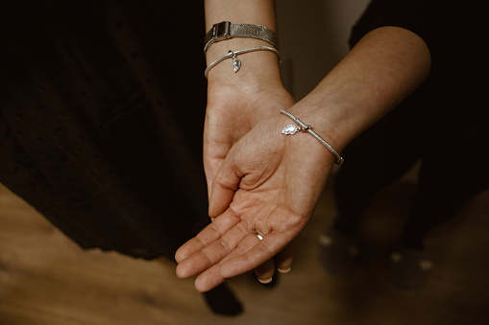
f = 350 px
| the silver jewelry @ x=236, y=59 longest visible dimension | 6.3 cm |
